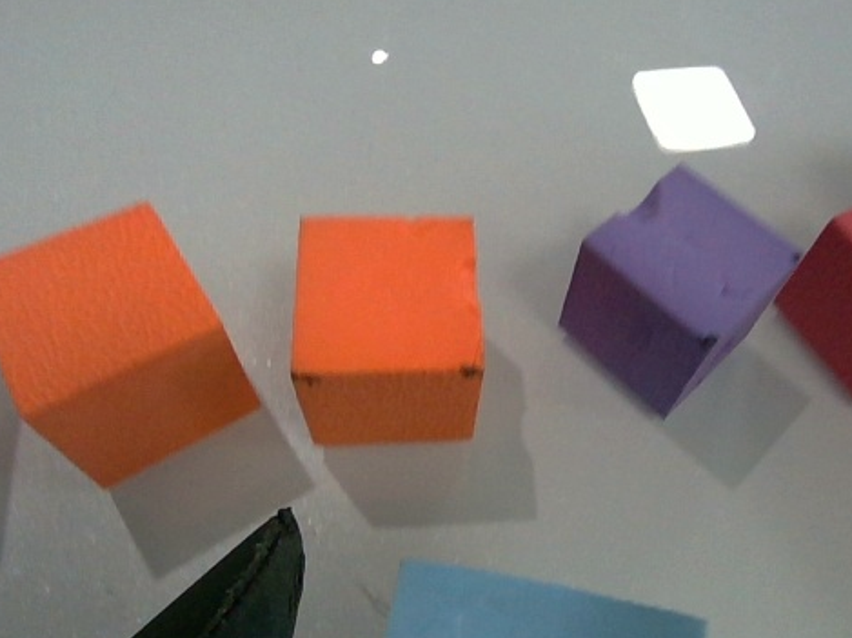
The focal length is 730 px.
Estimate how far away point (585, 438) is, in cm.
28.3
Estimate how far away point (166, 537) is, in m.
0.248
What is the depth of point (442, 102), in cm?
36.9
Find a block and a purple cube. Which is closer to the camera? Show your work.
Block: pixel (111, 348), depth ≈ 21.1 cm
Purple cube: pixel (673, 280), depth ≈ 24.9 cm
Depths: 21.1 < 24.9
Closer: block
